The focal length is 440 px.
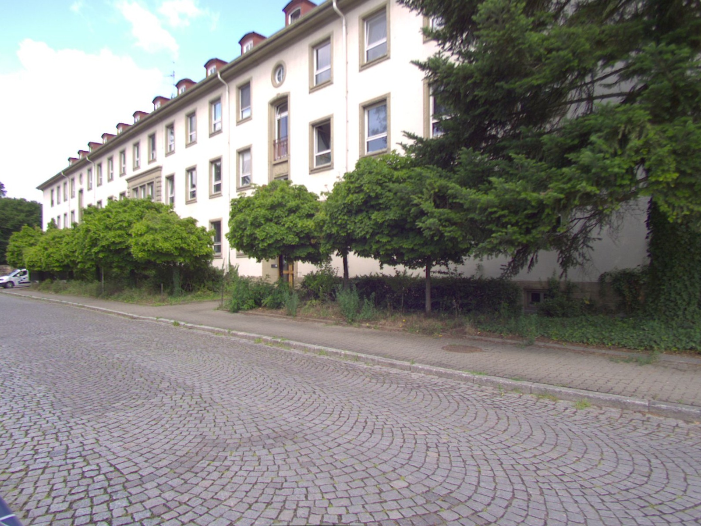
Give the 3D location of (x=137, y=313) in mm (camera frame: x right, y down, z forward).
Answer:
(-7875, 1825, 15593)

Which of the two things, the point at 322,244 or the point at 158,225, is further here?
the point at 158,225

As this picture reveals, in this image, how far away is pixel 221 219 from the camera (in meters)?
24.1

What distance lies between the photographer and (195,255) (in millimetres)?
19147

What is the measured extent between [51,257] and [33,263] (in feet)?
21.2

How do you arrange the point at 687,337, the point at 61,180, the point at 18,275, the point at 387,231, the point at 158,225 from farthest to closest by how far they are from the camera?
the point at 61,180
the point at 18,275
the point at 158,225
the point at 387,231
the point at 687,337

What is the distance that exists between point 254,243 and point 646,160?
10545 millimetres

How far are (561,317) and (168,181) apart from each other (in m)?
26.2

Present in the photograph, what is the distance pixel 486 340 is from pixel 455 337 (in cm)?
69

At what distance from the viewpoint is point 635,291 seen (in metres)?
11.2

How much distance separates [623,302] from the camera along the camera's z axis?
1136 cm

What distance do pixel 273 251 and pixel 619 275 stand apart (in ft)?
30.7

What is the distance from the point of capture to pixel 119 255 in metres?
20.6

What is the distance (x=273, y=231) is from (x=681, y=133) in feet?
32.6

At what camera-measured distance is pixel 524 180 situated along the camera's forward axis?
282 inches

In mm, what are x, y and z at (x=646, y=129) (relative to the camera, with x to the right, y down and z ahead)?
(3642, -1604, 5707)

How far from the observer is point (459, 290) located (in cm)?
1282

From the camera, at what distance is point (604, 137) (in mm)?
6179

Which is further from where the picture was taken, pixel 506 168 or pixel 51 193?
pixel 51 193

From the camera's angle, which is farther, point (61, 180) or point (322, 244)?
point (61, 180)

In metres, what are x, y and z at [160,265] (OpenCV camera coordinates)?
(-9.43, 0.14, 21.03)

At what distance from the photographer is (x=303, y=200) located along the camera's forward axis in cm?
1411

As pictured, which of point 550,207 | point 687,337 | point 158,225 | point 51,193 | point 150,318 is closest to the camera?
point 550,207
